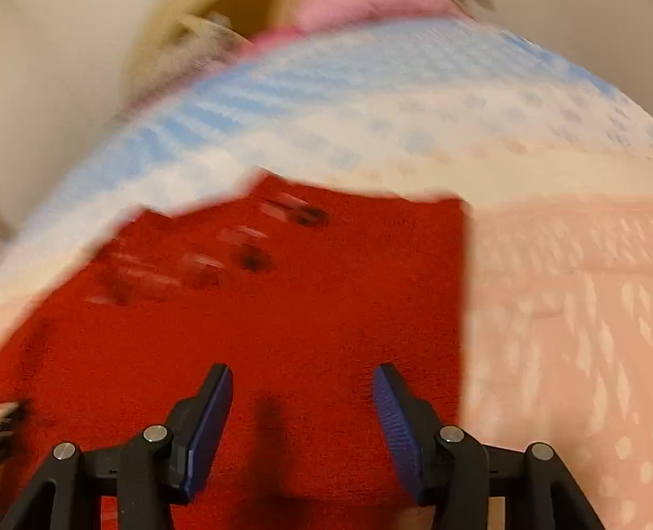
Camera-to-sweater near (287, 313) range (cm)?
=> 18.1
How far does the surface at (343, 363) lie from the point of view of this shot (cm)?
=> 14.4
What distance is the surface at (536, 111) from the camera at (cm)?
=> 26.4
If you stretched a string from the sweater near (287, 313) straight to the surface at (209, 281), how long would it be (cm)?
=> 7.7
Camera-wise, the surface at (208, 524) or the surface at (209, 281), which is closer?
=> surface at (208, 524)
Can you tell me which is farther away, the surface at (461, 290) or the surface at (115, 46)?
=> surface at (115, 46)
